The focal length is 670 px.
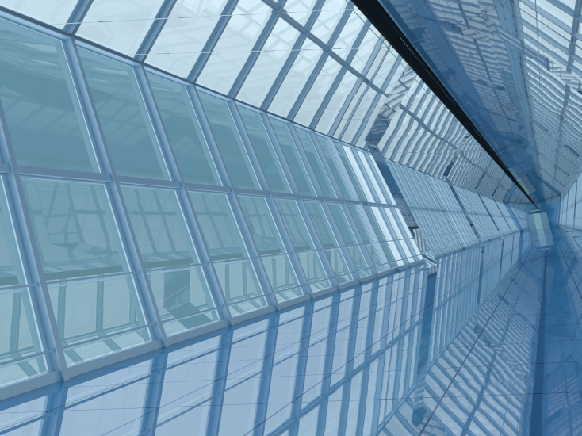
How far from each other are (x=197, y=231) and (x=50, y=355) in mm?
4184

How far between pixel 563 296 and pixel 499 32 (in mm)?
3809

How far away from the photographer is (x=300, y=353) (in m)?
7.28

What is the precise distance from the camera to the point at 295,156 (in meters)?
36.5

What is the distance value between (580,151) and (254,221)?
1807 cm

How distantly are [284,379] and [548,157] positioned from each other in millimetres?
31476

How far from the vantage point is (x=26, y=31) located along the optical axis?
46.9 m

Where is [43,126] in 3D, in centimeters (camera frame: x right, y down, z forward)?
(-1689, -601, 4503)

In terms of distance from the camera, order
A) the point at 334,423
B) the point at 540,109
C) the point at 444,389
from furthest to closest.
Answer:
the point at 540,109 > the point at 444,389 > the point at 334,423

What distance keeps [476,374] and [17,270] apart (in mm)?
43970

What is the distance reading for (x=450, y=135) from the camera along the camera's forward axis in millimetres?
20388

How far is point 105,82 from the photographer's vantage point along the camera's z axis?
4321 cm

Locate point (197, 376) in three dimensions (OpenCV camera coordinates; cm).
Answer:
(-84, 136, 654)

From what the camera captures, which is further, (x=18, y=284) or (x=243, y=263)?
(x=18, y=284)

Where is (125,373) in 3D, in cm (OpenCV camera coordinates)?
(-165, 149, 724)

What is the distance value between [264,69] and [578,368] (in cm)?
777

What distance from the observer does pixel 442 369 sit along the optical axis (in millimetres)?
5583

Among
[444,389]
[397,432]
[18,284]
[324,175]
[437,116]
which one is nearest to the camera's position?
[397,432]

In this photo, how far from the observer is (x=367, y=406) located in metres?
4.67

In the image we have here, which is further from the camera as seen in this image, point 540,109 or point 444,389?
point 540,109

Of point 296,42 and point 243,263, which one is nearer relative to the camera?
point 296,42

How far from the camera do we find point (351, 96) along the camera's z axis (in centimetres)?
1405

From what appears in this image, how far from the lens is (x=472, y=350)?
6.27 metres
